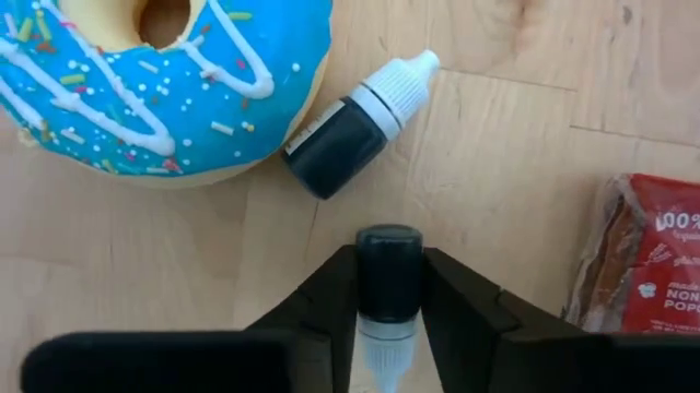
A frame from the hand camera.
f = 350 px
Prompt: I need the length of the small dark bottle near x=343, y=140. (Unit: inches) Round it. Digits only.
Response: 2

